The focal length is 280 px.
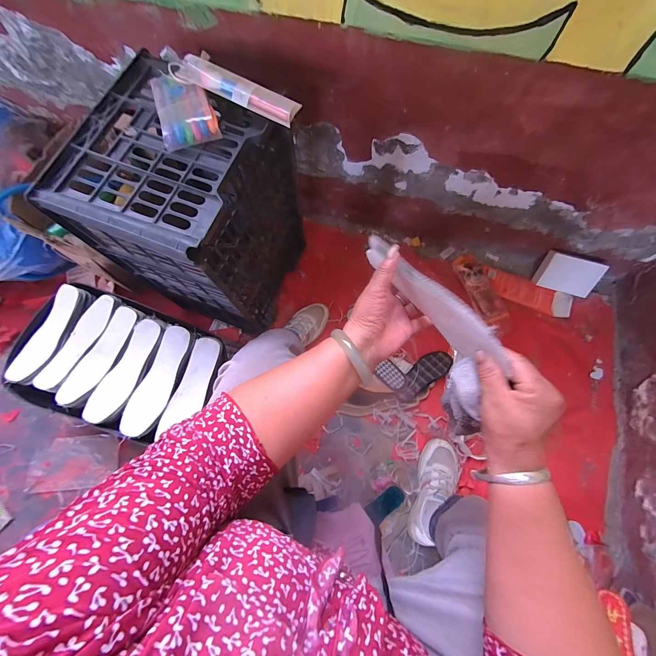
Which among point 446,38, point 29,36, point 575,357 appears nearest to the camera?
point 446,38

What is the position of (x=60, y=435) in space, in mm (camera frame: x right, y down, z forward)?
(-734, 294, 773)

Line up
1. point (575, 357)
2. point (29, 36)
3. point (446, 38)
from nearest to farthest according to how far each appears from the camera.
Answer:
point (446, 38) < point (29, 36) < point (575, 357)

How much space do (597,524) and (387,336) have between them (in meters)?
0.856

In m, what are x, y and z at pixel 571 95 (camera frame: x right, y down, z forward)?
(0.424, -0.404, 0.490)

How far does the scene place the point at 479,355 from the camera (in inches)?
11.64

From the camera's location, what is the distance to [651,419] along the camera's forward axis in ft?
2.329

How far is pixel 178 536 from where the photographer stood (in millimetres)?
207

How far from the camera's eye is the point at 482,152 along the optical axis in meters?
0.617

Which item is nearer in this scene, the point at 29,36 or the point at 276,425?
the point at 276,425

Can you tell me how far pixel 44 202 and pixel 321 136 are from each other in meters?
0.548

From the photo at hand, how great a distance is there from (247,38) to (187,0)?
103 millimetres

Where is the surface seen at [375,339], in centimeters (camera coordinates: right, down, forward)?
(5.5, 1.3, 32.5)

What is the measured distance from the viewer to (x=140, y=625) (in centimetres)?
15.9

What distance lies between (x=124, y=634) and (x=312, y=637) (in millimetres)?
124

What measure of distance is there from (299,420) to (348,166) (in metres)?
0.685

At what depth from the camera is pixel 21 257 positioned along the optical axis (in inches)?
29.13

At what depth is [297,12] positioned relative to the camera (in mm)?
463

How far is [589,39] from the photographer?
422 millimetres

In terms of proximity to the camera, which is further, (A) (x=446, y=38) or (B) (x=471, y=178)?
(B) (x=471, y=178)

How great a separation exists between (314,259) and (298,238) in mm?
114

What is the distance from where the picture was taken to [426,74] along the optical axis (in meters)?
0.503

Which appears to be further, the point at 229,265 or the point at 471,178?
the point at 471,178
